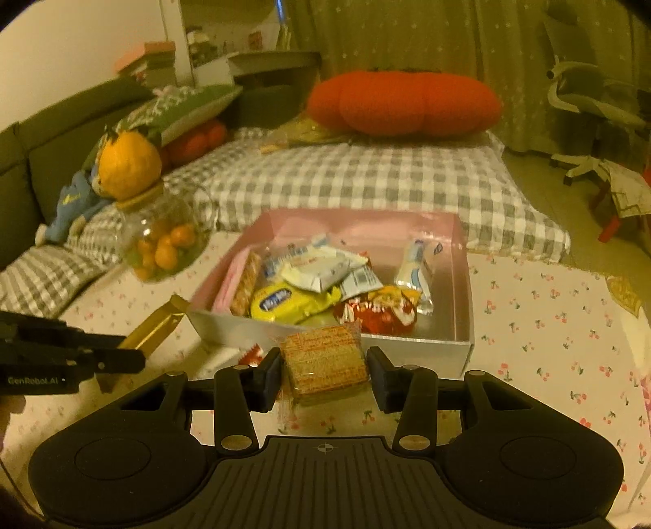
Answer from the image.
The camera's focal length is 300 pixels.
What is the depth value of pixel 228,152? No need to be exact. -> The estimated depth of pixel 228,152 from the camera is 28 in.
Depth to pixel 452,243, please. No need to be exact. -> The range from the camera to pixel 452,243 is 13 in.
Taking 40 in as the threshold, is pixel 274,113 beyond it from the camera? -> no
How far away from the viewer does pixel 231,474 sit? No need to be exact. -> In camera coordinates, pixel 231,474 has a depth of 2 in.
depth check: pixel 303,211 vs pixel 393,313, which is farther -> Ranking pixel 303,211 and pixel 393,313 by depth, the farther comes out as pixel 303,211.
quick q: pixel 291,500 under 3 in from the cam? -> yes
Estimate how far pixel 228,152 lies from pixel 274,113 in the physical scene. No need to be exact. -> The real-world distance between pixel 274,113 and pixel 228,152 is approximately 8 in.
